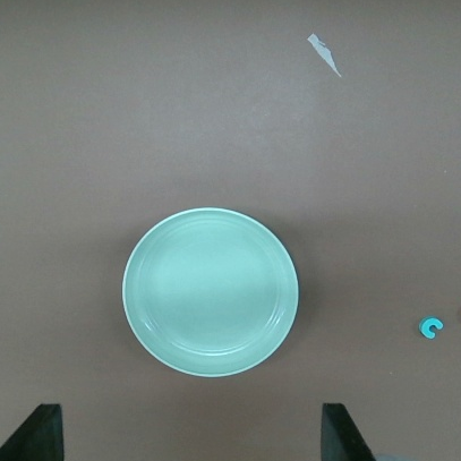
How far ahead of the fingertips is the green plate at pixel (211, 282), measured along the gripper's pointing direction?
34.8cm

